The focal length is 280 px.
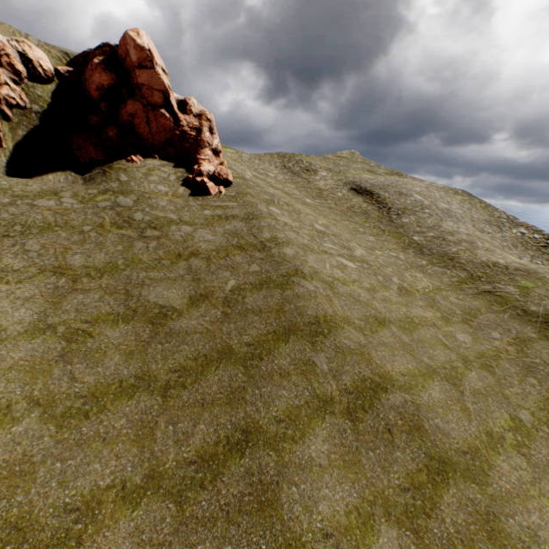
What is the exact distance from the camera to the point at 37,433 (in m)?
8.27

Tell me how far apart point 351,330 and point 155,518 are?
31.9 ft

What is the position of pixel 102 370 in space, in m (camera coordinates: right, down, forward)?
(-6.21, 3.47, 10.07)

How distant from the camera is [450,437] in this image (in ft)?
33.9

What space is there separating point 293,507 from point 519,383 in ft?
43.3

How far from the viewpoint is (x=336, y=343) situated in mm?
12166

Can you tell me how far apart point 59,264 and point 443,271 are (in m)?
26.8

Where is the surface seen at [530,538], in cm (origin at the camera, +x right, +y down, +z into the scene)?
(751, 773, 816)

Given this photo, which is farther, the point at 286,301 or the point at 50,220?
the point at 50,220

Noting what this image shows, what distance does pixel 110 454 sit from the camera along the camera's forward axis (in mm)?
8294

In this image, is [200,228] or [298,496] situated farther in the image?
[200,228]

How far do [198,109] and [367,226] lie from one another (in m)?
20.0

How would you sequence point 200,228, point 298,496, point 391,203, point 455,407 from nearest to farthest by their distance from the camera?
point 298,496 < point 455,407 < point 200,228 < point 391,203

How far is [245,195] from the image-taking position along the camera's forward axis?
20918 millimetres

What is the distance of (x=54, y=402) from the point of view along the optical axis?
897 centimetres

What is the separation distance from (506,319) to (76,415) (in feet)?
78.6

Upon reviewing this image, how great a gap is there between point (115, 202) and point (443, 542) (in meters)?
20.9

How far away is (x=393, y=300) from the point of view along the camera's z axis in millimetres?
17359

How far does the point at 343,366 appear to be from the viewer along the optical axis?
1151cm

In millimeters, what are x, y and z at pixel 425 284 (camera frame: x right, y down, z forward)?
(11619, 755, 21420)

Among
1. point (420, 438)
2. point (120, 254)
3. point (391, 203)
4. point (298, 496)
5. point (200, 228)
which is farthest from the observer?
point (391, 203)

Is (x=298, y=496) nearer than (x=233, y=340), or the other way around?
(x=298, y=496)

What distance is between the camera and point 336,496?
8231 mm
